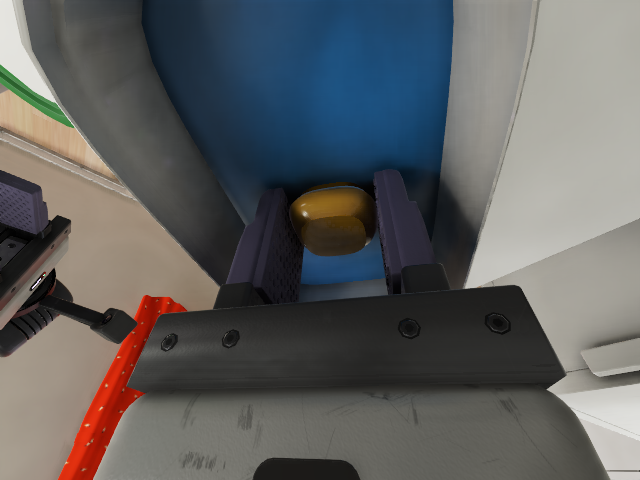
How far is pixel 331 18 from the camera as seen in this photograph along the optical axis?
80 millimetres

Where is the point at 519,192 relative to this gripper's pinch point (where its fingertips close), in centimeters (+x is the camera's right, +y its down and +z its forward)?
(15.2, -2.4, 8.5)

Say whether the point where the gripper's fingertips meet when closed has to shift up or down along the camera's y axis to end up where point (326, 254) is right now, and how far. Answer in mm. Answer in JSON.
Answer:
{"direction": "down", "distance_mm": 21}

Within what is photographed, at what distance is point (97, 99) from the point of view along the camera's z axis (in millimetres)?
70

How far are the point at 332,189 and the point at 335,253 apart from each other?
0.099 ft

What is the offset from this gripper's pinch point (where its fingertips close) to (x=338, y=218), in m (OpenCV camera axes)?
(0.000, 0.005, -0.022)

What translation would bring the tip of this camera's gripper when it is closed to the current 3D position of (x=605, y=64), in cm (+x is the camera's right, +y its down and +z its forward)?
(15.1, -8.3, 1.9)

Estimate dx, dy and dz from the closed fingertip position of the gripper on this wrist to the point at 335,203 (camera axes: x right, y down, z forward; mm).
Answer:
(-1, -1, -22)

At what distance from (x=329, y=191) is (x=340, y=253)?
30 mm

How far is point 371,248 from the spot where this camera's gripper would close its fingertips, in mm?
40

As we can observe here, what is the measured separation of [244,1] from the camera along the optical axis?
78 millimetres

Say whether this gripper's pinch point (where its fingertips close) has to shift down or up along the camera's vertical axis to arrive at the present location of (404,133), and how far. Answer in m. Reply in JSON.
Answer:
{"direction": "up", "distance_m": 0.028}

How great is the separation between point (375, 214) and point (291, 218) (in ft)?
0.120

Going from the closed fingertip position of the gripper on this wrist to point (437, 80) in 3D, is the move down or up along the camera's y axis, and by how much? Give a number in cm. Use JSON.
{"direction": "up", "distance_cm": 4.0}

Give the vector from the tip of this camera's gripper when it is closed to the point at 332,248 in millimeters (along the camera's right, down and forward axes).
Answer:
(-2, 18, -8)

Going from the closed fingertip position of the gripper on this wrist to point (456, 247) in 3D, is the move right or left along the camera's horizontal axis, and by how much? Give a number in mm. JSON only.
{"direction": "right", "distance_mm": 49}

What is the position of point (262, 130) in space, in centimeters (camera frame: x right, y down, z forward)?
(-2.3, -4.3, 10.6)

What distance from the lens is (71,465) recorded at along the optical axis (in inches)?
31.54

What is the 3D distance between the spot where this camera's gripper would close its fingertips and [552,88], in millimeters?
153

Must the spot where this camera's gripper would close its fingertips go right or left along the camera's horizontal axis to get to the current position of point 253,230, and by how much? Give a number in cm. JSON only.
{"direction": "left", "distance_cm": 3.3}
